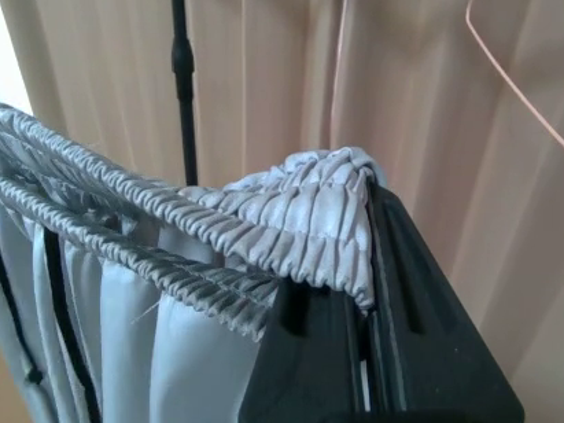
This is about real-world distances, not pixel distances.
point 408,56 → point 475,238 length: 31.9 cm.
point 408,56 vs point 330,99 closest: Point 408,56.
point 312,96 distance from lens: 79.4 cm.
